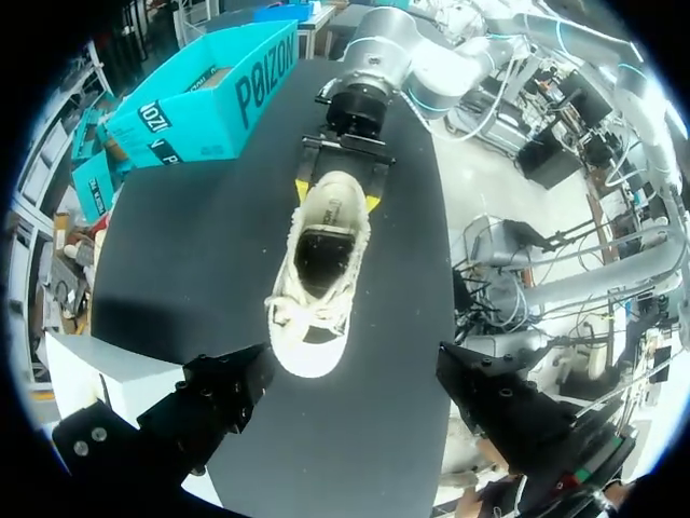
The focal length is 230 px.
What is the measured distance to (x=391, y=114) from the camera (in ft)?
1.378

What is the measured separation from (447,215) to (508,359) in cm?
129.4

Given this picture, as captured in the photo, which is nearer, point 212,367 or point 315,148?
point 212,367

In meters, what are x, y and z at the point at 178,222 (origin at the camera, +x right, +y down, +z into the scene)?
(-0.282, -0.070, 0.284)

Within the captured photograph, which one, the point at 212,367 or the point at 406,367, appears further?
the point at 406,367

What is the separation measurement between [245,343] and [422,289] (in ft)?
0.854

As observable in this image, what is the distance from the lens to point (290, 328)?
22.3 centimetres

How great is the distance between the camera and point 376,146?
0.907ft

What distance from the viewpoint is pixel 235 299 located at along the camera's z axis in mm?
276

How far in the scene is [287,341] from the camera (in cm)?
22.8

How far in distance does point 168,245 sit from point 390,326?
1.195 feet

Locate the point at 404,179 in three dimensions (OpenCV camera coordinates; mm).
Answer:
(91, -151, 371)

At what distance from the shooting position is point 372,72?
8.80 inches

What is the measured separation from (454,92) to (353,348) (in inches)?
17.22

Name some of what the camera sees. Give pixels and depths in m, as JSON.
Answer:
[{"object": "toe cap", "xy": [307, 350], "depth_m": 0.229}, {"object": "teal shoebox", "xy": [206, 97], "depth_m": 0.186}]

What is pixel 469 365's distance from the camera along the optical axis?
0.073 meters

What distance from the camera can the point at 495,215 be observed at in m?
1.337

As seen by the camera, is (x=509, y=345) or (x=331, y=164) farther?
(x=509, y=345)
